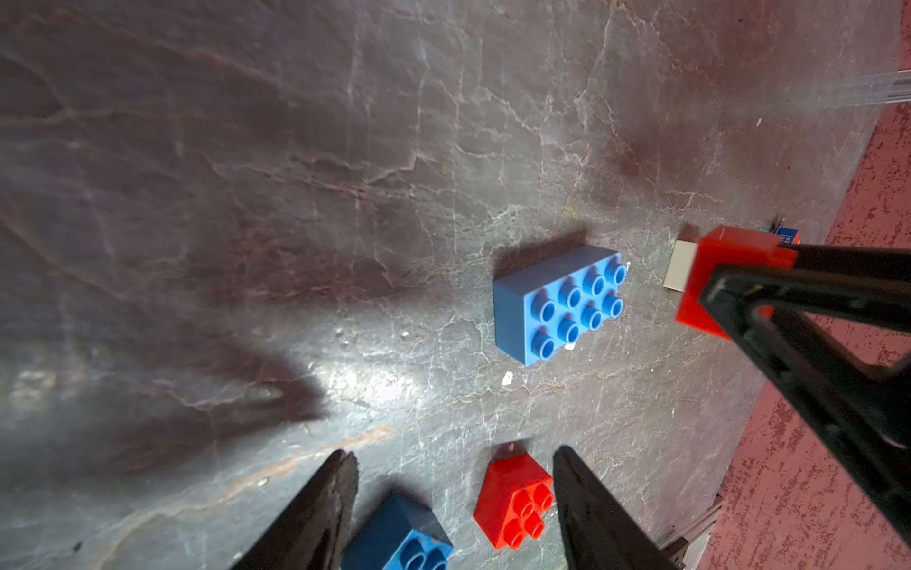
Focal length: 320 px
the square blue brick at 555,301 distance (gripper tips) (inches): 3
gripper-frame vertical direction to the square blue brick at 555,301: up
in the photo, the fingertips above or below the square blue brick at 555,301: below
